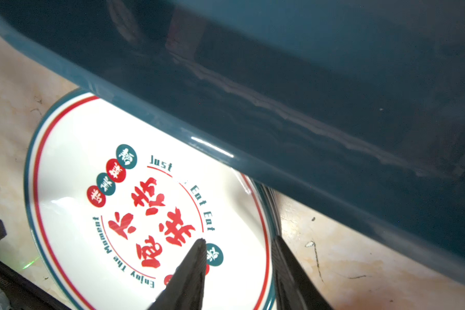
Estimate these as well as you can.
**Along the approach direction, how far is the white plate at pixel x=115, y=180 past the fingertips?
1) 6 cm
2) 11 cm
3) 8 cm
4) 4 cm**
1

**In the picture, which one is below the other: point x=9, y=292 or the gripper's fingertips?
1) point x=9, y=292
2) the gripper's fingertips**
1

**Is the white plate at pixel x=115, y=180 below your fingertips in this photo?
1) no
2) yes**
1

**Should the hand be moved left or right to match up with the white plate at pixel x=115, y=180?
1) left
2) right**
1

